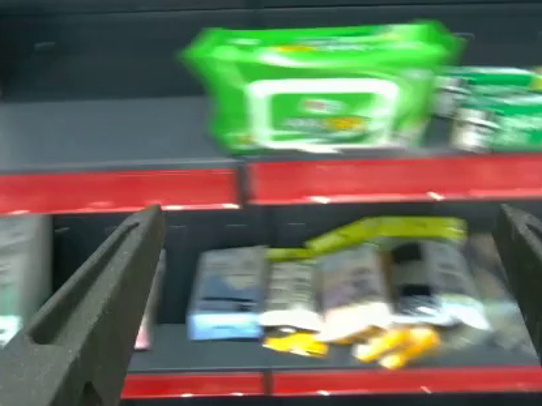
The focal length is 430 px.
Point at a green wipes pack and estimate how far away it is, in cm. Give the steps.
Location: (323, 89)
Endpoints: (321, 29), (325, 151)
Size in the image = sqrt((325 - 321)^2 + (151 - 29)^2) = 122 px
True size ≈ 10.4 cm
Distance from the camera = focal length * true size / size in the image = 430 * 10.4 / 122 = 36.7 cm
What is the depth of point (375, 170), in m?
0.411
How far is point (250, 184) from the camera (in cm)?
42.1
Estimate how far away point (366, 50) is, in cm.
34.5
